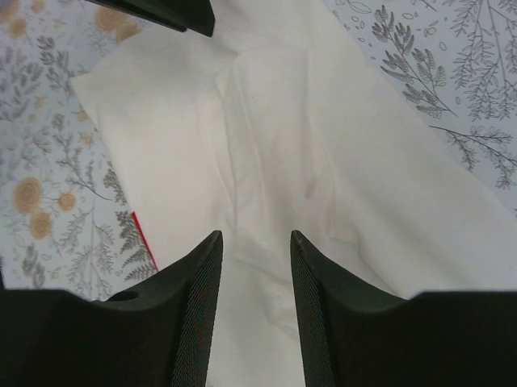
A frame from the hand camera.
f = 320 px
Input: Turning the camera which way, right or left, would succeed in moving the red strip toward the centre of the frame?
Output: Left
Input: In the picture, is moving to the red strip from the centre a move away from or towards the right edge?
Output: Away from
